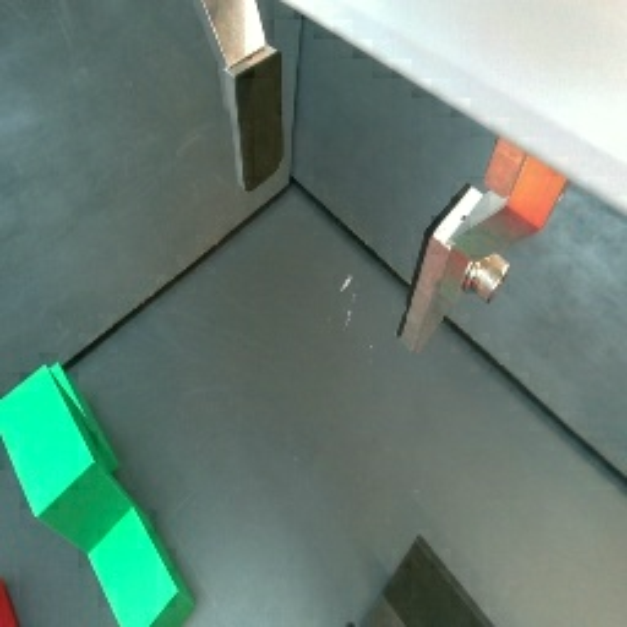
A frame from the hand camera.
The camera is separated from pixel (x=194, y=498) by 28 centimeters.
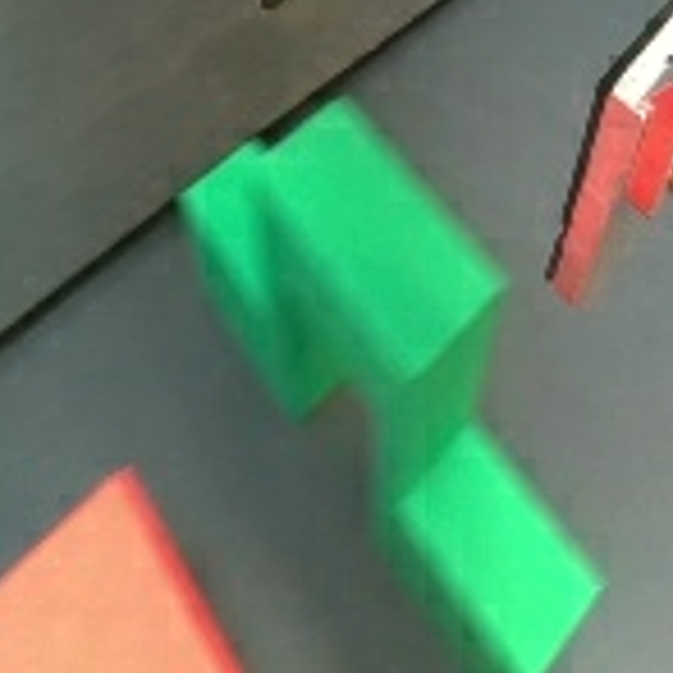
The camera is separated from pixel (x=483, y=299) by 17 centimeters.
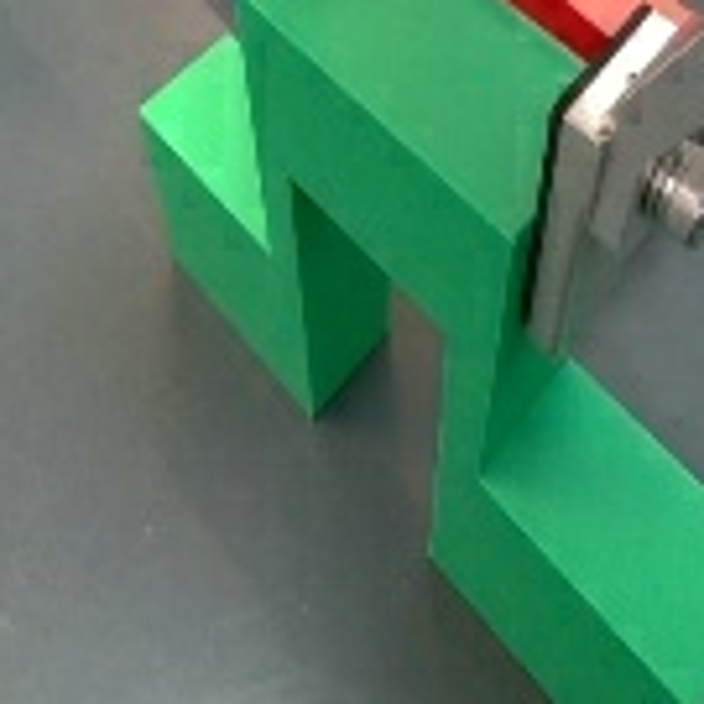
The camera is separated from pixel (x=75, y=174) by 26 centimeters.
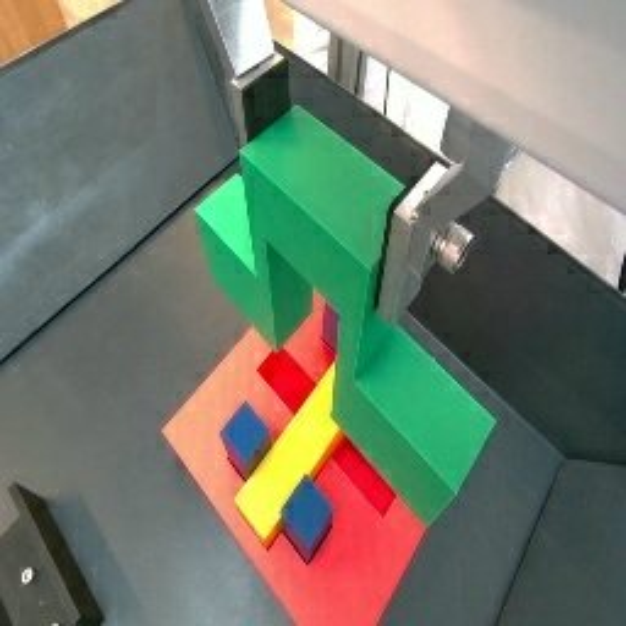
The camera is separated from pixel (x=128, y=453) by 42 centimeters.
